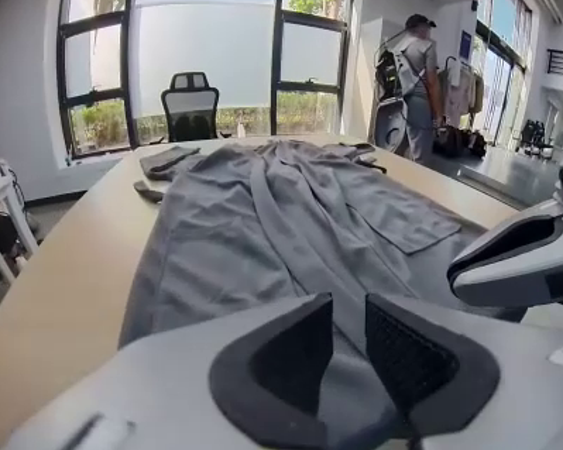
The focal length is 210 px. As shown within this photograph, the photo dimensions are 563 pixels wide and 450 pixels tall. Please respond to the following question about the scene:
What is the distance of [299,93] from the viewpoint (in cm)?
239.7

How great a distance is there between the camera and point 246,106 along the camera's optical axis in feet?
7.808

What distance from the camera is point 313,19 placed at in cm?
183.3

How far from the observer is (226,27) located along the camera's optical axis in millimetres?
1829

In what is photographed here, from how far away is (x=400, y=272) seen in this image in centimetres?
23.1

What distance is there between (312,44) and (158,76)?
1.843 m

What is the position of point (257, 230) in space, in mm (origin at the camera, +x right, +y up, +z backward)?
(-35, -8, -324)

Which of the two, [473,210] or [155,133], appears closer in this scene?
[473,210]

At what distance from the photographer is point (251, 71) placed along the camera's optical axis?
2149 millimetres

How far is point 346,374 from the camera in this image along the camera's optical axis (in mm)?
155

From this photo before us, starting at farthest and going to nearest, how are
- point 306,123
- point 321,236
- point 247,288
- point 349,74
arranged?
1. point 306,123
2. point 349,74
3. point 321,236
4. point 247,288

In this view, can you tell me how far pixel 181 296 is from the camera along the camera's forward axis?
0.233 meters

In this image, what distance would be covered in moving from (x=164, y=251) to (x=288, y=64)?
8.847 feet

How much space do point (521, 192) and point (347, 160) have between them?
2.741 meters

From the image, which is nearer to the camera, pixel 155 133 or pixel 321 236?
pixel 321 236

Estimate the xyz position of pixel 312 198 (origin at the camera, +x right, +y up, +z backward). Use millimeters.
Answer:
(56, 49, -390)

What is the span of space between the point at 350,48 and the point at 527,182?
10.394ft

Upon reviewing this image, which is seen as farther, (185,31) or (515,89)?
(515,89)

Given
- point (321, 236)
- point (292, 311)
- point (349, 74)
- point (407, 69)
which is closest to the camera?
point (292, 311)

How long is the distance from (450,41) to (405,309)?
409.8 cm

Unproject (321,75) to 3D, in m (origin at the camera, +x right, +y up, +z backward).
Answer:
(0.411, 1.899, -2.284)

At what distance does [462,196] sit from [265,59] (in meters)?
2.591

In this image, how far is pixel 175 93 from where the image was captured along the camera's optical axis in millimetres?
1704
